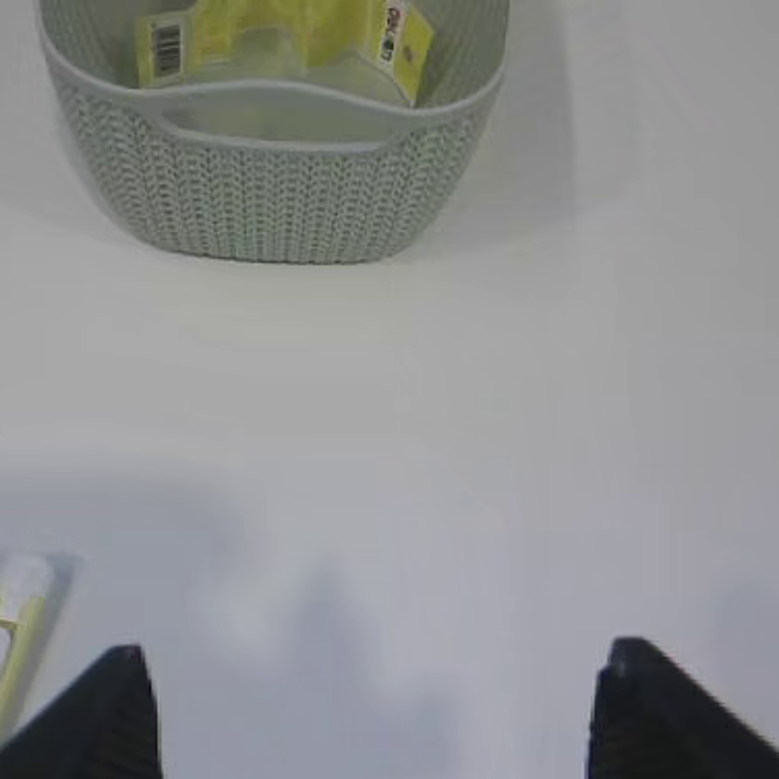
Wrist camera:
1. Up or down from the gripper's aim in the wrist cam: how far to the basket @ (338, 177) (cm)? Format: JSON Count up as positive.
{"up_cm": 2.0}
2. How far is it, along the gripper's heading, from the fingertips to the basket (cm)? Format: JSON
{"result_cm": 23.7}
3. Give the lateral move that would center the gripper on the basket. Use cm. Format: JSON Positive means left.
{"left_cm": 0.6}
